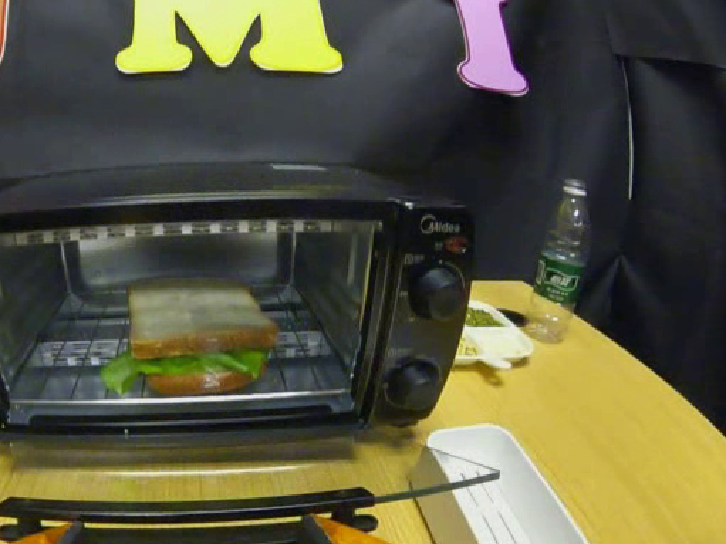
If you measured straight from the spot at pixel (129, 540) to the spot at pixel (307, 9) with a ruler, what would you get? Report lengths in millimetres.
roughly 752 millimeters
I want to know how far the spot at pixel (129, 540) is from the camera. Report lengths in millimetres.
roughly 104 millimeters
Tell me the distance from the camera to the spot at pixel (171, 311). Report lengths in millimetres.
roughly 293 millimeters
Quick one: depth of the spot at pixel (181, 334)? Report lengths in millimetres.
roughly 266 millimeters
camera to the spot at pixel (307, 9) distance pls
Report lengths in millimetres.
roughly 602 millimeters
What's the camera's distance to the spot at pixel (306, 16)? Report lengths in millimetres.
roughly 603 millimeters
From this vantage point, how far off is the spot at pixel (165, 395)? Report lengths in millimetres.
roughly 258 millimeters
